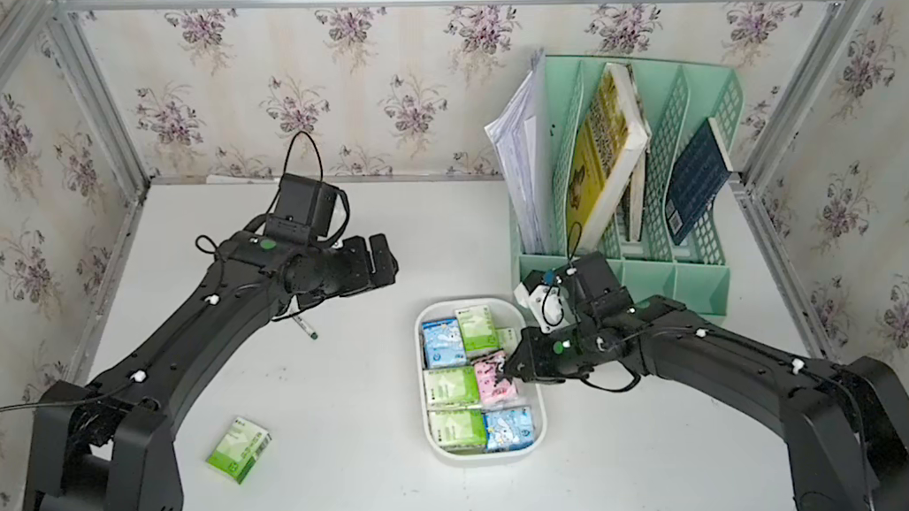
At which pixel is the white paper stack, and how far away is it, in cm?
(519, 131), 89.3 cm
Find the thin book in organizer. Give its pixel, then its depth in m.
(638, 183), 1.028 m
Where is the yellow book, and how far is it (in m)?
(620, 130), 0.930 m
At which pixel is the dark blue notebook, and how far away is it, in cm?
(705, 167), 105.4 cm
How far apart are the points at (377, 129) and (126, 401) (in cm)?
80.1
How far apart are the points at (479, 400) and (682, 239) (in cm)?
48.8
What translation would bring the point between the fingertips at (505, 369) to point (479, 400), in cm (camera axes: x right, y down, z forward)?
-3.6, 4.1, -0.7
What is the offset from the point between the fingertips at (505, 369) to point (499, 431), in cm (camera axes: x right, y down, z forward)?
-1.0, 8.1, -1.6
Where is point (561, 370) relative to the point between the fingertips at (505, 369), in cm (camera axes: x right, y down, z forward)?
5.7, -1.9, -9.8
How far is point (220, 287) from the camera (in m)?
0.568
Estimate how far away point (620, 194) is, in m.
0.996
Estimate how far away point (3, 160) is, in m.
0.893
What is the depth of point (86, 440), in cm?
48.8
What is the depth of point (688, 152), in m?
1.112
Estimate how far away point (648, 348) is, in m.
0.636
